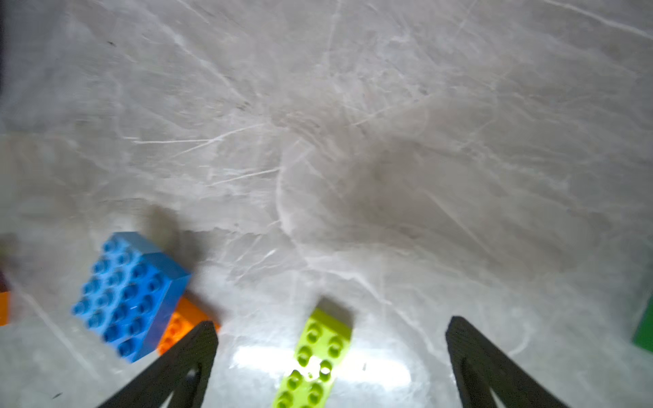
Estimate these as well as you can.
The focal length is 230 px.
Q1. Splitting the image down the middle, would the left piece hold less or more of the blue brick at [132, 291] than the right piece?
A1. More

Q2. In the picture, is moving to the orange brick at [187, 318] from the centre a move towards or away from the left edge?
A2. Towards

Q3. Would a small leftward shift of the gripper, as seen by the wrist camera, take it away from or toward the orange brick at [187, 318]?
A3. Toward

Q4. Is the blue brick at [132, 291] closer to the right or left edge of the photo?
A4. Left

